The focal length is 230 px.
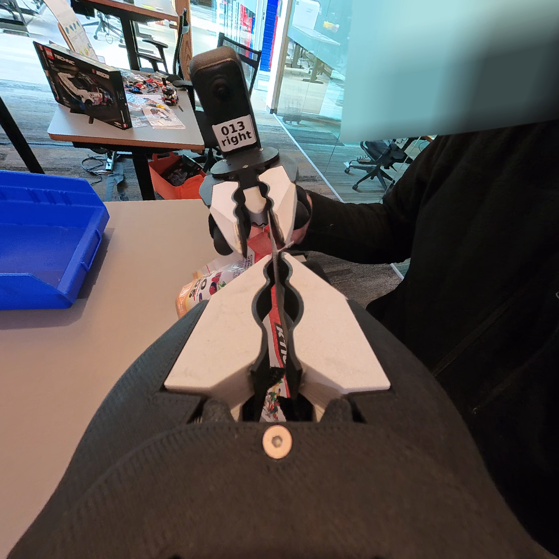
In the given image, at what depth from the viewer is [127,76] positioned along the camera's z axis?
180.2 cm

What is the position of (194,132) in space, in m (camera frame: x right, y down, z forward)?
(-0.552, -0.958, 1.526)

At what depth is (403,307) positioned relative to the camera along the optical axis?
32.9 centimetres

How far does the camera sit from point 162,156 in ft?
6.65

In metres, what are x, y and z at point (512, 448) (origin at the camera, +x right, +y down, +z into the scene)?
(0.224, 0.162, 0.225)

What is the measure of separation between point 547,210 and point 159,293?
50.1 cm

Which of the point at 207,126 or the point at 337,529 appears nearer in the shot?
the point at 337,529

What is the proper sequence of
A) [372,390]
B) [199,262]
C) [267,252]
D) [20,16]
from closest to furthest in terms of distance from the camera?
[372,390] → [267,252] → [199,262] → [20,16]

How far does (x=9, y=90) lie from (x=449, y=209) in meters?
4.31

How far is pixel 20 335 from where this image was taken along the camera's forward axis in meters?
0.33

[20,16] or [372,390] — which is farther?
[20,16]

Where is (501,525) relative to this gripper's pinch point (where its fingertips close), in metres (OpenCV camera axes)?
(0.039, 0.059, -0.110)

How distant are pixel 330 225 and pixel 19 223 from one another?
0.57m

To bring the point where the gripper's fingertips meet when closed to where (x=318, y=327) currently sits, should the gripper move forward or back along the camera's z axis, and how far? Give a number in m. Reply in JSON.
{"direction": "back", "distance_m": 0.069}

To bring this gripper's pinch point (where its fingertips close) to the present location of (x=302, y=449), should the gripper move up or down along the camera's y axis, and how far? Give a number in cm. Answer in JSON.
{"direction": "down", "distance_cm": 5.0}

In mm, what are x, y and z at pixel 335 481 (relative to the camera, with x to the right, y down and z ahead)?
(11, 38, 44)

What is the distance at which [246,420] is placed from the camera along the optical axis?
281 mm

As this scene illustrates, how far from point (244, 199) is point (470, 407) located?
0.32 metres

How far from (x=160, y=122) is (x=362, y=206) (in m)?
1.67

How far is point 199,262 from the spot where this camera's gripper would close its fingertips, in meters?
0.37

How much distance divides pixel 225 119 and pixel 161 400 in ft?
0.83

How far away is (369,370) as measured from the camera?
6.8 cm

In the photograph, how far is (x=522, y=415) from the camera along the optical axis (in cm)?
21.4

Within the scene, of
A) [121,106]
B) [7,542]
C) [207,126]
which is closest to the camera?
[7,542]

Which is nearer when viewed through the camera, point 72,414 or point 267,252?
point 267,252

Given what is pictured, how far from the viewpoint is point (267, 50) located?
4.17 metres

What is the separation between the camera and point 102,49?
3.91 meters
